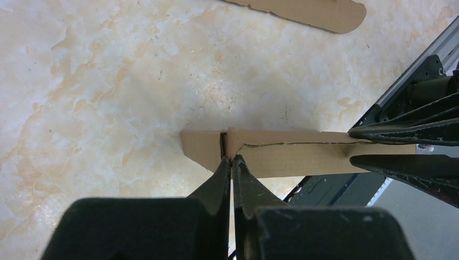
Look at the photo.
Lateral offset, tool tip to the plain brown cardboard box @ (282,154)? Around 1.3 in right.
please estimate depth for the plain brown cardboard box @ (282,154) Approximately 6.3 in.
